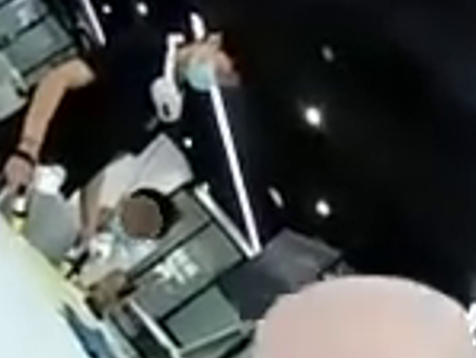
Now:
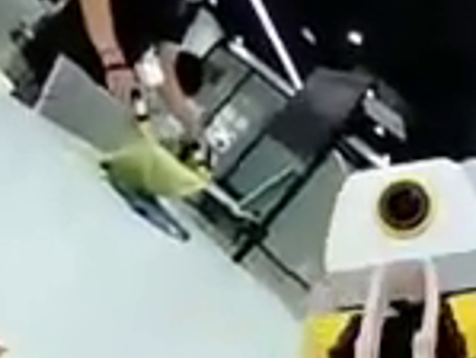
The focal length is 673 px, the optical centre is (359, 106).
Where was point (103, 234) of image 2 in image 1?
[39, 353]
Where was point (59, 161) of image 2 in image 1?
[8, 265]
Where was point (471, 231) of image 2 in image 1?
out of view
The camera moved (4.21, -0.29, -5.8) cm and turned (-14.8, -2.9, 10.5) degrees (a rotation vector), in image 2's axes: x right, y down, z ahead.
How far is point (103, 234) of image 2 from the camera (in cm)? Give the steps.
Same point in image 1: (39, 353)
Lens distortion: too large to triangulate
Depth ≈ 111.8 cm
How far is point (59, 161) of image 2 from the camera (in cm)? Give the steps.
Same point in image 1: (8, 265)
Lens distortion: too large to triangulate
Depth ≈ 133.2 cm
